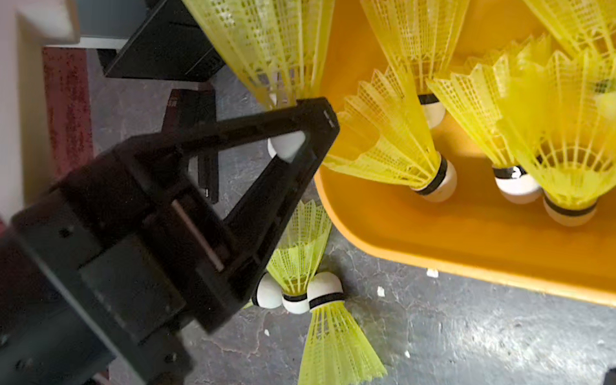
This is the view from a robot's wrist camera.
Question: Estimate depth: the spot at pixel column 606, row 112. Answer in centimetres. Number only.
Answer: 17.5

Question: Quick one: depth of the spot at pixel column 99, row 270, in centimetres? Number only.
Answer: 13.5

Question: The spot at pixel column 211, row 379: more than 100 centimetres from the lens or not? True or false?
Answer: False.

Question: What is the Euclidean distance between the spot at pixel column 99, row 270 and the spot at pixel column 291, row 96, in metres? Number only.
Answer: 0.089

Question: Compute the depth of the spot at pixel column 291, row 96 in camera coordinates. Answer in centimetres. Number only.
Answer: 18.3

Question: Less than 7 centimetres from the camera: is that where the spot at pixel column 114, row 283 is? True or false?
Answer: False.

